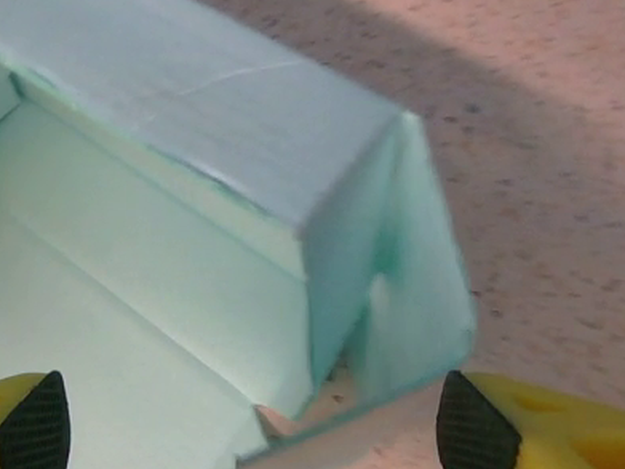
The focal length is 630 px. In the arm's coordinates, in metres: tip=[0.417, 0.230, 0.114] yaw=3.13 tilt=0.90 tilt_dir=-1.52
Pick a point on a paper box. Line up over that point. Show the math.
Paper box: pixel (179, 212)
Going straight down, the gripper lands at: (283, 435)
Gap right in the image ≈ -0.034 m
Gap up in the image ≈ 0.073 m
Image right, in the arm's axes = (cos(yaw), sin(yaw)) = (cos(3.13), sin(3.13)) = (-1.000, 0.012)
Image up, in the arm's axes = (-sin(yaw), cos(yaw)) = (-0.012, -1.000)
Move = gap right · image right + gap up · image up = -0.034 · (-1.000, 0.012) + 0.073 · (-0.012, -1.000) = (0.033, -0.073) m
New position = tip + move = (0.417, 0.230) + (0.033, -0.073) = (0.450, 0.157) m
Distance to move = √(0.033² + (-0.073)²) = 0.080 m
Lined up before moving (within 0.02 m)? 0.080 ≥ 0.02, so no
